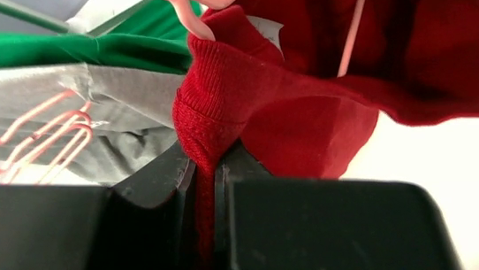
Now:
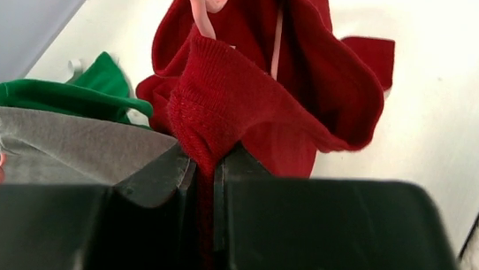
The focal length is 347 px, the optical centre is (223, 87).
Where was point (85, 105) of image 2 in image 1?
[165, 57]
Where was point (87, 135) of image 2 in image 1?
[164, 91]
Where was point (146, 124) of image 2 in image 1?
hidden
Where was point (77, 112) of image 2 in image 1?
[157, 64]
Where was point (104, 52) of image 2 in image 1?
out of view
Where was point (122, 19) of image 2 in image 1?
out of view
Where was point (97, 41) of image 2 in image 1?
out of view
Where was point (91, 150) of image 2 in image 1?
[166, 104]
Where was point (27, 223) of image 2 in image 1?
on the gripper
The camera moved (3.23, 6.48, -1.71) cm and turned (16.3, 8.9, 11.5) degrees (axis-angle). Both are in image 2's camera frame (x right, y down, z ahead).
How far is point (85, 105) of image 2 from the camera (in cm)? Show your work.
Same point in image 1: (165, 57)
Lens distortion: small
With the camera's turn undone = (165, 57) rotated by (-16.3, -8.9, -11.5) degrees = (111, 176)
Disparity in y = 176 − 105 = 71 px
Pixels from centre = 176 − 87 = 89 px
Depth = (focal length × move down − pixels from centre × move ahead) ÷ disparity = (347 × 6.48 − 89 × (-1.71)) ÷ 71 = (2248.56 − (-152.19)) ÷ 71 = 2400.75 ÷ 71 = 33.8 cm
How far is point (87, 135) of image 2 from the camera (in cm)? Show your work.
Same point in image 1: (164, 91)
Lens distortion: small
With the camera's turn undone = (164, 91) rotated by (-16.3, -8.9, -11.5) degrees = (115, 214)
Disparity in y = 214 − 135 = 79 px
Pixels from centre = 214 − 87 = 127 px
Depth = (focal length × move down − pixels from centre × move ahead) ÷ disparity = (347 × 6.48 − 127 × (-1.71)) ÷ 79 = (2248.56 − (-217.17)) ÷ 79 = 2465.73 ÷ 79 = 31.2 cm
